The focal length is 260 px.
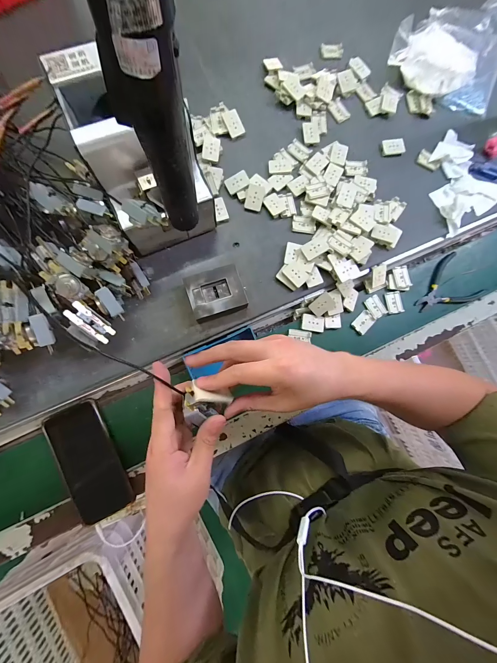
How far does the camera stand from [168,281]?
408mm

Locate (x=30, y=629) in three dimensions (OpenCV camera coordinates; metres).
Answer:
(-0.499, 0.683, 0.604)

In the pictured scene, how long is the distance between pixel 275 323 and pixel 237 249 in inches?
5.35

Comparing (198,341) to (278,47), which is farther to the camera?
(278,47)

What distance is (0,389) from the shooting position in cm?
33.2

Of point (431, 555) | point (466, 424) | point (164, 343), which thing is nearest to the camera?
point (431, 555)

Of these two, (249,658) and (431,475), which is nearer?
(249,658)

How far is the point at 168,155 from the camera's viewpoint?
0.655 ft

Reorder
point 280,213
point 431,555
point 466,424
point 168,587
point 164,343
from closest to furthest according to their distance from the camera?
1. point 431,555
2. point 168,587
3. point 466,424
4. point 164,343
5. point 280,213

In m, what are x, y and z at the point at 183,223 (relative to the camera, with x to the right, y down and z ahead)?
(-0.070, -0.116, 0.283)

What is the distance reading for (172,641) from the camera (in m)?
0.261

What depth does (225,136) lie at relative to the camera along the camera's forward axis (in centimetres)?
44.3

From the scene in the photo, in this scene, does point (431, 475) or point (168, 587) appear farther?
point (431, 475)

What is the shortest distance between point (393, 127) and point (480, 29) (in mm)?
275

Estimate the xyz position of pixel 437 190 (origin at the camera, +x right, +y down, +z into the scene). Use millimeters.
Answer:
(329, -245, 458)

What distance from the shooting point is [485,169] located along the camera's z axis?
1.512 ft

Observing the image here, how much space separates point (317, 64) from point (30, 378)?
69.1 cm

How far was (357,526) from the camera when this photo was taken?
280 mm

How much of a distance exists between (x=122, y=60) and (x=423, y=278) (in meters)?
0.511

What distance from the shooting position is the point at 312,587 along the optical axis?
0.772 ft

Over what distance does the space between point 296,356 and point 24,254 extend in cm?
35.5

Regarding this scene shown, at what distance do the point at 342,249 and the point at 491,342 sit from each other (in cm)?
70.5

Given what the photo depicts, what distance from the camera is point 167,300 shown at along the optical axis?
0.402 meters
